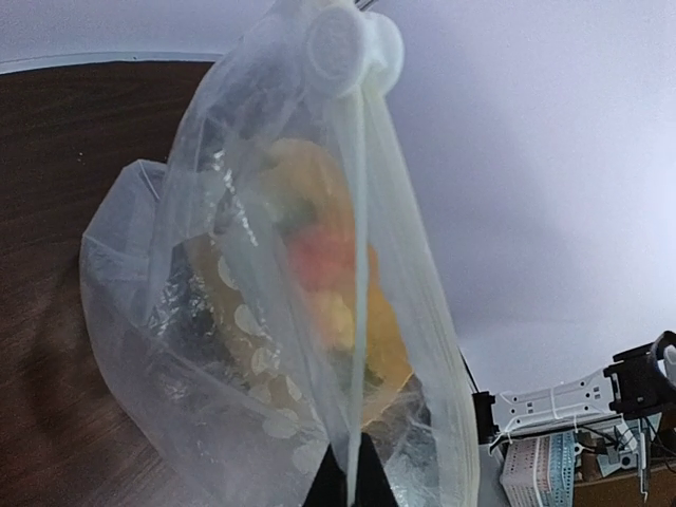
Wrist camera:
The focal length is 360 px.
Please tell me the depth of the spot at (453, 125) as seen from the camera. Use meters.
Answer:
About 0.601 m
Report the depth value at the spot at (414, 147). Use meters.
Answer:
About 0.651 m
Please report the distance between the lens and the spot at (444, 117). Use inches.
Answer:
About 23.8 in
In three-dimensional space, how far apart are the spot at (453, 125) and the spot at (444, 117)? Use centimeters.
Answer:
About 2.3 cm
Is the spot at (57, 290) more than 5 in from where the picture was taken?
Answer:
Yes
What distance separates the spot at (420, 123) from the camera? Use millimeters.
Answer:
About 629 mm
